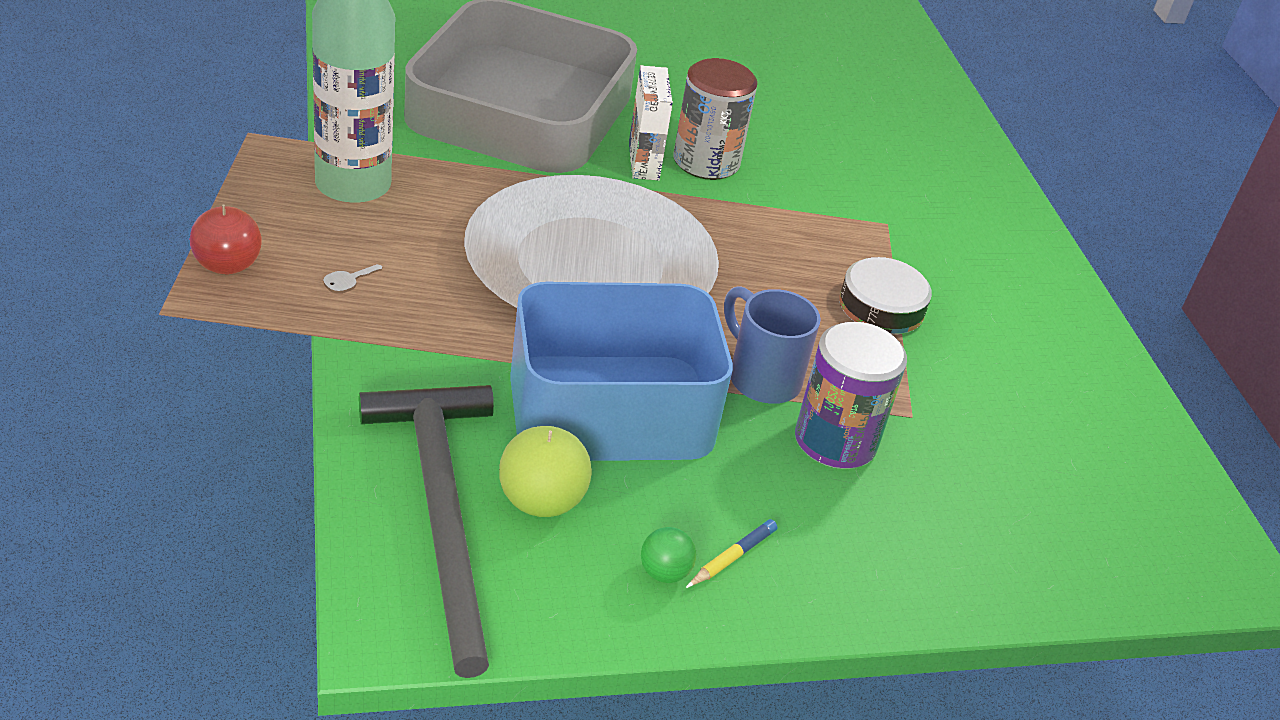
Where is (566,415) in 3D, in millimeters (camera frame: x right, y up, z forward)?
(-60, -45, 1176)

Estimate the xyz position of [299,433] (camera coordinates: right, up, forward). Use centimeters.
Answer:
(-47.7, -10.3, 203.3)

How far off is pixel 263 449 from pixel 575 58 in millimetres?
721

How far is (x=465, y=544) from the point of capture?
110.3 cm

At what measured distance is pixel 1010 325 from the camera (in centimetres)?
143.5

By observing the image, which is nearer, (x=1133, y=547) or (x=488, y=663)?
(x=488, y=663)

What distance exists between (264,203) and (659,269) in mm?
393

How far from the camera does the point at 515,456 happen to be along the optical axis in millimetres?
1127

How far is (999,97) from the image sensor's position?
9.948 feet

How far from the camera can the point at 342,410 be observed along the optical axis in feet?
4.008

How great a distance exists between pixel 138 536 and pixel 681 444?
945mm

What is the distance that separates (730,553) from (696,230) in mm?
419

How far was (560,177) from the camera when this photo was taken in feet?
4.885

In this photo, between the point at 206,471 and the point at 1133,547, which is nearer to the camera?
the point at 1133,547

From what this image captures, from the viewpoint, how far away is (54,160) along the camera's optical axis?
2.434m

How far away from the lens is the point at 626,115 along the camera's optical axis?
5.365 feet

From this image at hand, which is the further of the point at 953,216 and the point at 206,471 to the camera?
the point at 206,471
